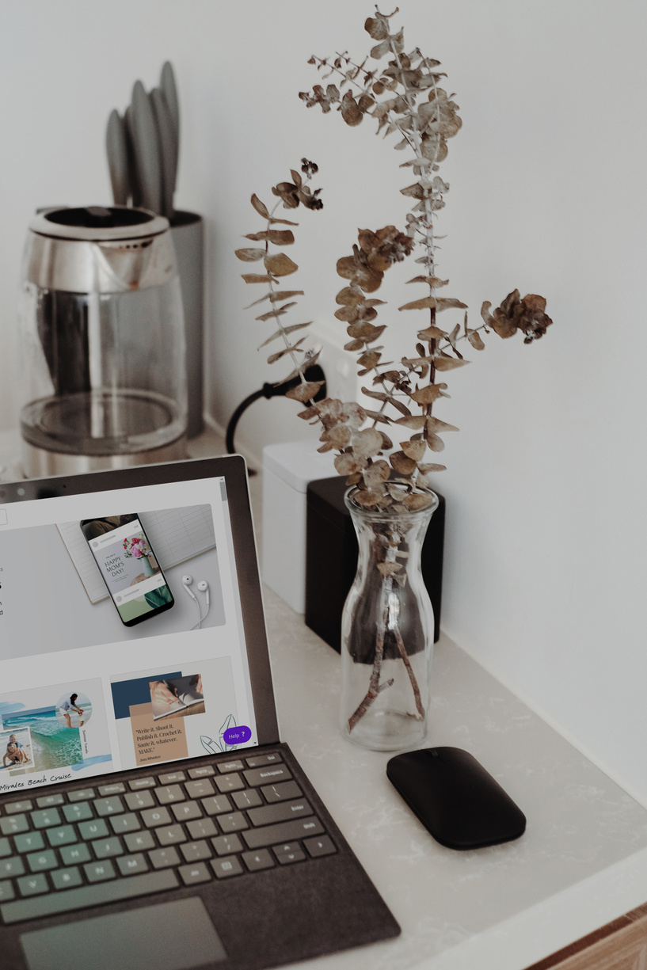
Prompt: The wireless mouse at 455,797: less than 50 centimeters from camera?
Response: No.

Prompt: The glass vase: less than 50 centimeters from camera?
Response: No.

Prompt: The knife block at 192,309: less than 60 centimeters from camera?
Response: No.

Prompt: The point at 50,78: less than 300 centimeters from camera?
Response: Yes.

Prompt: The electric kettle: less than 63 centimeters from camera?
Response: No.

Prompt: The point at 123,533: less than 54 centimeters from camera?
Response: No.

Prompt: how far between the point at 50,78 and the electric kettle at 100,341
(in cm) No need to be exact. Just the number.
Response: 34

Prompt: Estimate the distance from the camera to the point at 534,491. (in cm) No need to be exact. Just the number.
Response: 98

